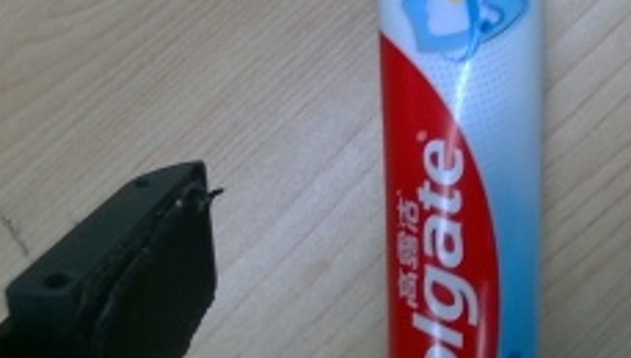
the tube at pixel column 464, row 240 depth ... 13.8 centimeters.
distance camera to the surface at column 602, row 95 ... 15.9 centimeters.
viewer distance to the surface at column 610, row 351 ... 15.8 centimeters.
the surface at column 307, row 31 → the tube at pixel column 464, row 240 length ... 8.4 centimeters.
